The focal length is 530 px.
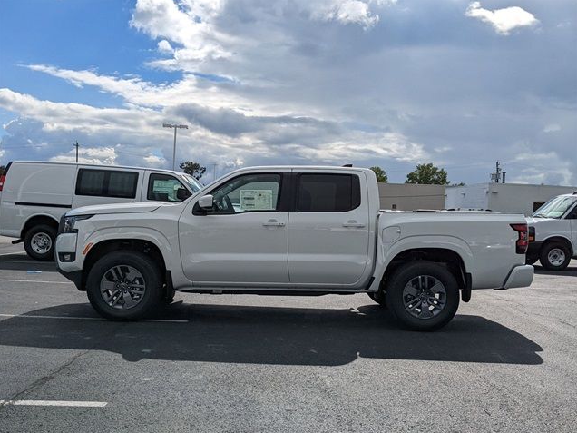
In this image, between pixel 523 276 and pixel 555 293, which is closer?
pixel 523 276

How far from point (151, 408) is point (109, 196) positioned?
890cm

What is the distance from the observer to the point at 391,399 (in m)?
4.34

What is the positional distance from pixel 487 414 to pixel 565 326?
3.93 metres

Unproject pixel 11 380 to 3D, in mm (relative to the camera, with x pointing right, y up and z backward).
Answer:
(-2378, -1409, -4564)

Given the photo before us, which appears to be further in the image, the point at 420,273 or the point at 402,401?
the point at 420,273

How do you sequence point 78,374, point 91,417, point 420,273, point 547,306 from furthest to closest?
point 547,306 > point 420,273 > point 78,374 > point 91,417

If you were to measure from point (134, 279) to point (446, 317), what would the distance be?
12.9 feet

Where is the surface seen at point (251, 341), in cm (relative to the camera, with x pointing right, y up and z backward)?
(-42, -142, -602)

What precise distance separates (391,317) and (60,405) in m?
4.68

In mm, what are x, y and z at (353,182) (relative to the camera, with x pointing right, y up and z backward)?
(835, 432, -6847)

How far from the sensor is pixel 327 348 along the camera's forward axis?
229 inches

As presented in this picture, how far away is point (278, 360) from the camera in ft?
17.4

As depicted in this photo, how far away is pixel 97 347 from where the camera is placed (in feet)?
18.5

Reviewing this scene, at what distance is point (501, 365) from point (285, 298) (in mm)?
4168

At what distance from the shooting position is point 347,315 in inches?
300

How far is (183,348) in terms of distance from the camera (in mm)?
5669

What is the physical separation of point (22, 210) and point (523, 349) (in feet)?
35.7

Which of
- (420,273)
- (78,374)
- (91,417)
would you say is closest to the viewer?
(91,417)

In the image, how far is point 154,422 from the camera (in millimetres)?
3829

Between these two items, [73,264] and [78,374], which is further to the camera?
[73,264]

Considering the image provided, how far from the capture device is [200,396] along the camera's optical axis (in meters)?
4.33

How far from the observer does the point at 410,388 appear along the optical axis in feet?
15.1
